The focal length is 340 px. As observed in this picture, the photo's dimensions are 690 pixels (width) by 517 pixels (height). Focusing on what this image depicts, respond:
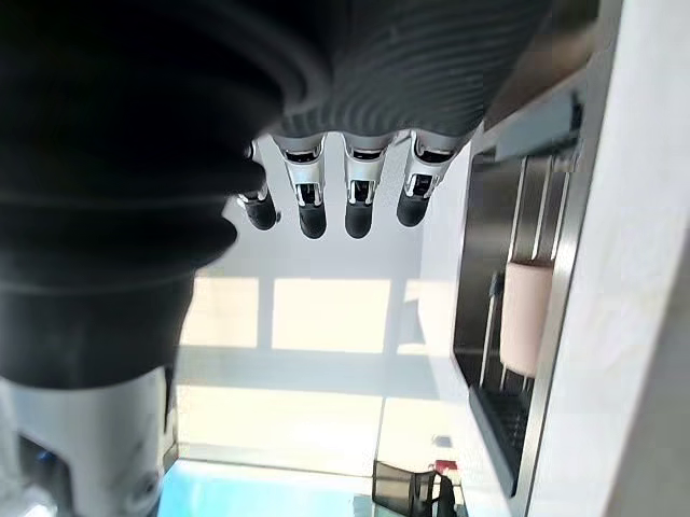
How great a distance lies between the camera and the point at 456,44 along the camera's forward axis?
0.073 metres

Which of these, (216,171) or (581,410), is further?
(581,410)

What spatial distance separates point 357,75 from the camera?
8.3 centimetres

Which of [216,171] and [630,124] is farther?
[630,124]

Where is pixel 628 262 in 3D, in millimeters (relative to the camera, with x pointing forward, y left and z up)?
(202, -178, 8)

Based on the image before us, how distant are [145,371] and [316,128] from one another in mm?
79

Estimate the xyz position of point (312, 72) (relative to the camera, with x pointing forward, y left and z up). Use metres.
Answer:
(0.075, 0.003, 0.044)

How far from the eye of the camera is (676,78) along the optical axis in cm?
16.5

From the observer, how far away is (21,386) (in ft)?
0.205

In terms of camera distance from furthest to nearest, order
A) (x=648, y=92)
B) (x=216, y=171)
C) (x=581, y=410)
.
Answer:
1. (x=581, y=410)
2. (x=648, y=92)
3. (x=216, y=171)

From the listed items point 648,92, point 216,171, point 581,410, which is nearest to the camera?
point 216,171

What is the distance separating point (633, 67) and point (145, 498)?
0.992ft

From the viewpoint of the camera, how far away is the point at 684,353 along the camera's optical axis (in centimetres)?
17.5

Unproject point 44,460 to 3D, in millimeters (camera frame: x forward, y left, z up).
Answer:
(70, 58, -38)

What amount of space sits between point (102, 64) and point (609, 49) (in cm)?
29.2

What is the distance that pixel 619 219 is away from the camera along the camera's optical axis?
0.683 feet

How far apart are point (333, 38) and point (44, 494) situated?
0.114 metres

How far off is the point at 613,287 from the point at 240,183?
245 mm

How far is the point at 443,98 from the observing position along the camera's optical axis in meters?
0.090

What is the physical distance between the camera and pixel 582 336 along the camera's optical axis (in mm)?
243

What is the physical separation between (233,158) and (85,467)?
0.070 meters

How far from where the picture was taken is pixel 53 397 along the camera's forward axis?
6.4cm
